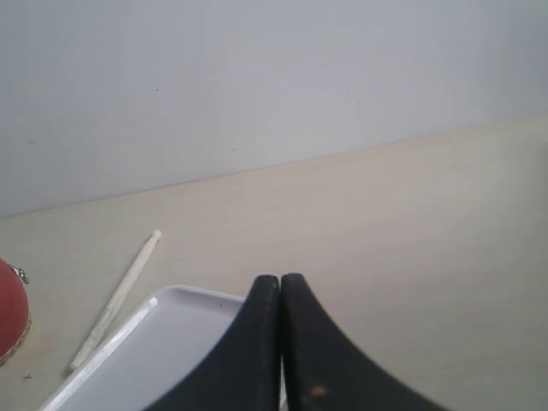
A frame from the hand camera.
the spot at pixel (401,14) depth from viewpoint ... 57.6 cm
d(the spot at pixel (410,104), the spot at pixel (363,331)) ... 39.9 cm
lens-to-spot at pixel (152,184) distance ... 71.5 cm
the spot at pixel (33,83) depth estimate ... 62.8 cm
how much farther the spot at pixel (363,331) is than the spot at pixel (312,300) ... 26.0 cm
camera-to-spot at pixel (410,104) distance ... 64.1 cm
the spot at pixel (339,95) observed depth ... 63.4 cm
